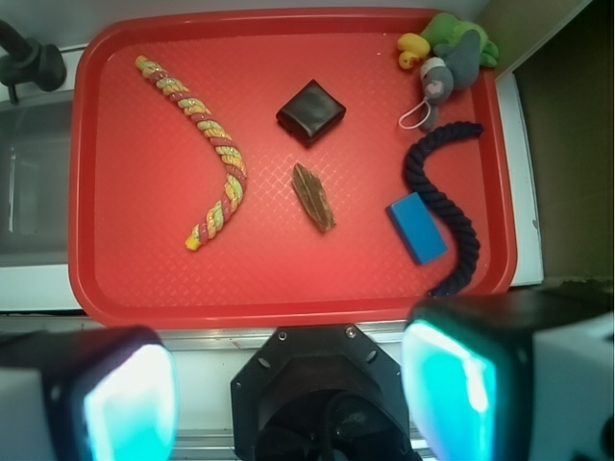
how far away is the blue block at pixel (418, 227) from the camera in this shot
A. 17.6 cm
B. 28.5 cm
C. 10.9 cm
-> B. 28.5 cm
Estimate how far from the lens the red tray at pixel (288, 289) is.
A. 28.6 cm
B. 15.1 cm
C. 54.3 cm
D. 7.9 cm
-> A. 28.6 cm
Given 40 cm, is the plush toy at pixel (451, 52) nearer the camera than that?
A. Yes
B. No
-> A. Yes
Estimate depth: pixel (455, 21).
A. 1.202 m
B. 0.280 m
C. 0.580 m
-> B. 0.280 m
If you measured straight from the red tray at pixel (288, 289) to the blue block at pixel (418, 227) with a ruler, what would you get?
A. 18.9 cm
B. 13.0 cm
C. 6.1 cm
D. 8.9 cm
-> B. 13.0 cm
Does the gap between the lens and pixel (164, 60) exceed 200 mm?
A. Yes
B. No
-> A. Yes
